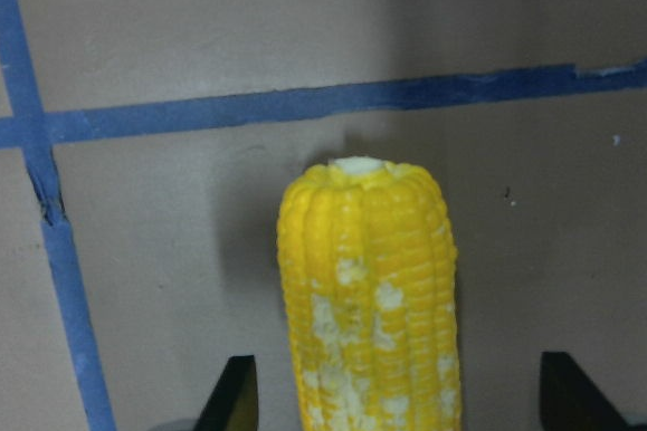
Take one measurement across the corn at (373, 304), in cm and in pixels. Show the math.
True size ≈ 4.7 cm
Endpoints: (286, 307), (453, 303)
Size in pixels = √((453 − 286)² + (307 − 303)²) = 167 px
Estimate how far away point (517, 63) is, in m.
0.16
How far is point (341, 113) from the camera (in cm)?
16.0
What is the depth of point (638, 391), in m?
0.19
